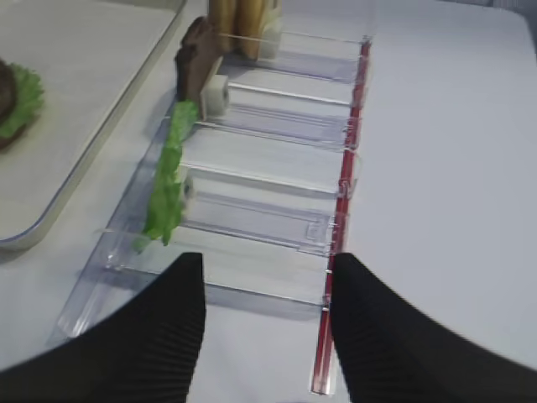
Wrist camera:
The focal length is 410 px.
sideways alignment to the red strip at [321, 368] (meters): 0.035 right
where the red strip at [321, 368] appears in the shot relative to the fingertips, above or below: below
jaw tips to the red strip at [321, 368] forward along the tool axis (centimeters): 10.7
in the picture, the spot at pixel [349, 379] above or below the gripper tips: below
